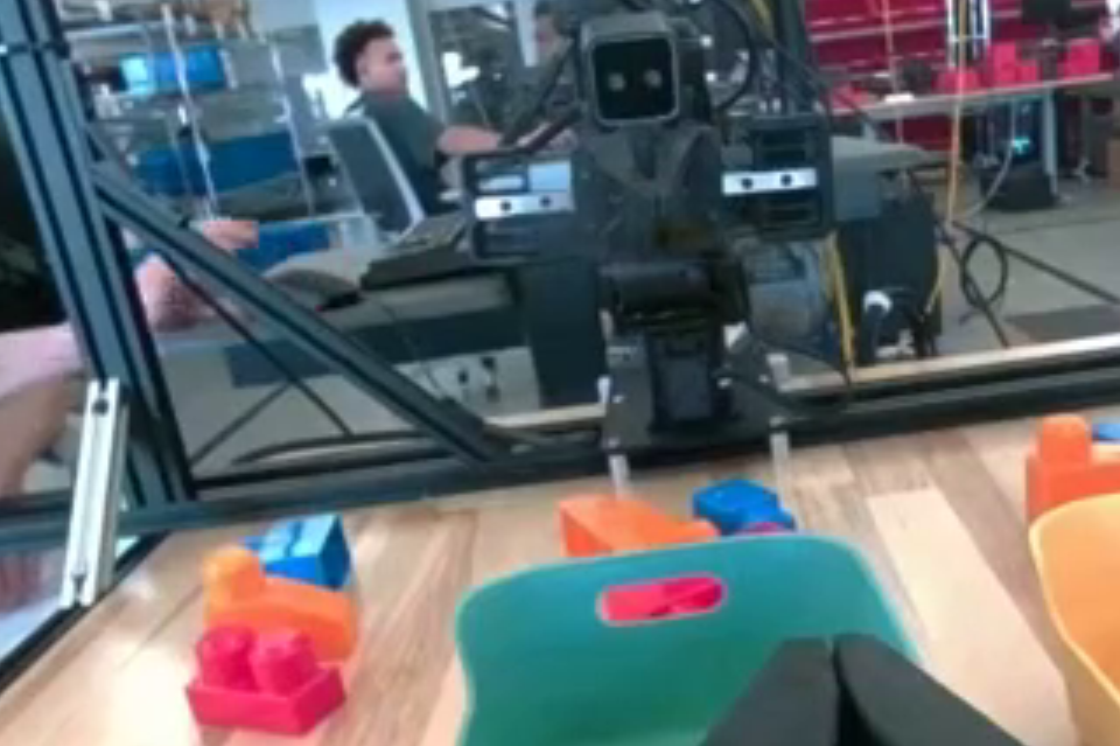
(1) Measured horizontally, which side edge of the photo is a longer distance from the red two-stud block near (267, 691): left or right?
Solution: Right
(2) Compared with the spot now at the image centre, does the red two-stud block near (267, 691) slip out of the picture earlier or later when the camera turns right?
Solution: Earlier
